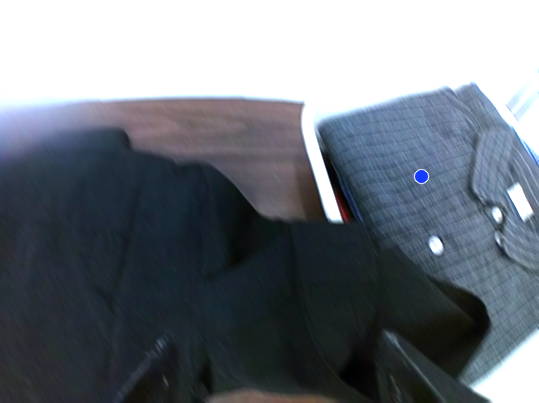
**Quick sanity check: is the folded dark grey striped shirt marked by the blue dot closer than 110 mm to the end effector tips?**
no

